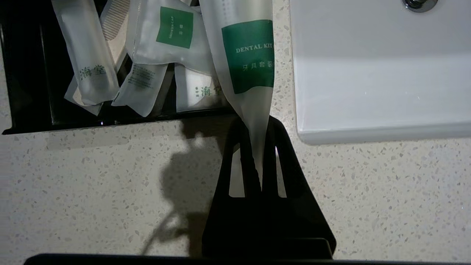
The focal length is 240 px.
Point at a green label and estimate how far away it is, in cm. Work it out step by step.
Pixel: (247, 36)
Opposite edges: (245, 22), (258, 85)
Apparent span = √((258 - 245)² + (85 - 22)²) = 64 px
True span ≈ 2.7 cm
Distance from the camera = focal length · true span / apparent span = 240 · 2.7 / 64 = 10.1 cm
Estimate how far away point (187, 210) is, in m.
0.243
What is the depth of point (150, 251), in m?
0.244
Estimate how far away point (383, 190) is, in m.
0.237
